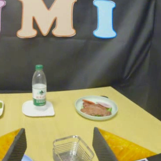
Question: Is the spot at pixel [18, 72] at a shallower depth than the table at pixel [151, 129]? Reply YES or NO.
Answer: NO

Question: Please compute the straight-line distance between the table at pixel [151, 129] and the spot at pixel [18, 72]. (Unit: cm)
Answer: 75cm

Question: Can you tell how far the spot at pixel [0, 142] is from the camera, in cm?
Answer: 10cm

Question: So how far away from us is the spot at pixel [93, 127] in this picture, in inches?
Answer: 20in

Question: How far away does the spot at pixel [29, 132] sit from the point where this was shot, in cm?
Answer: 45cm

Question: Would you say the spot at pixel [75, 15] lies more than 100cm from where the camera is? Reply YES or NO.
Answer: NO

